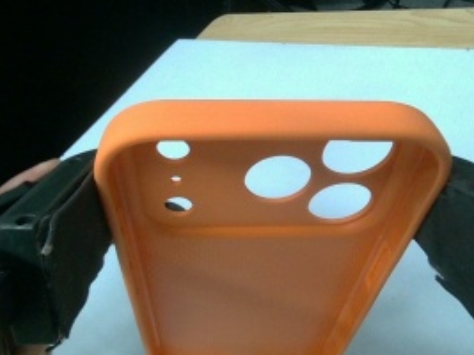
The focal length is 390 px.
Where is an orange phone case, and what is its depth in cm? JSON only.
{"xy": [256, 268], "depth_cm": 10.7}
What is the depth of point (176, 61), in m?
0.55
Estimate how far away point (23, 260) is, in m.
0.06
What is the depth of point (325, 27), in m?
0.49
